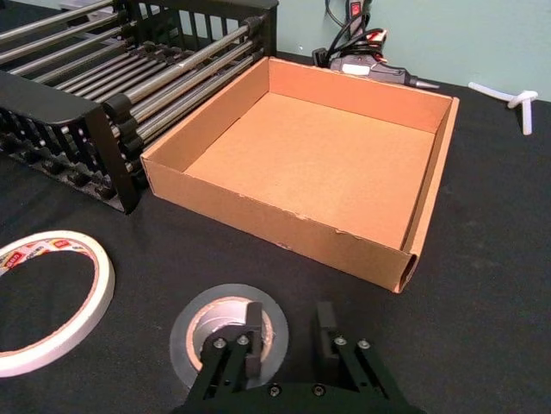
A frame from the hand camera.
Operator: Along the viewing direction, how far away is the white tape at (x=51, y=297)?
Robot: 212 millimetres.
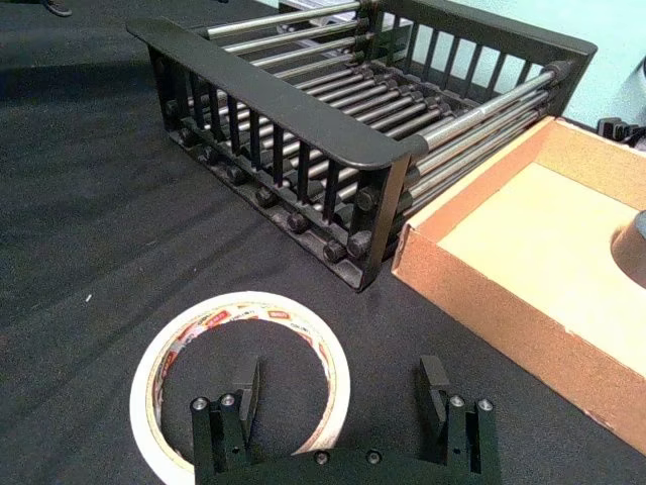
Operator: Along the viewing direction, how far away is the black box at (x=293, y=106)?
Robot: 186 millimetres.
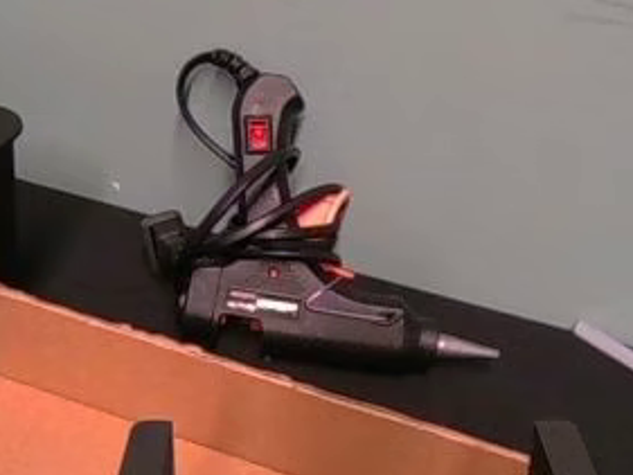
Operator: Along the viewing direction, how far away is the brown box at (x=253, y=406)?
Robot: 298 millimetres.
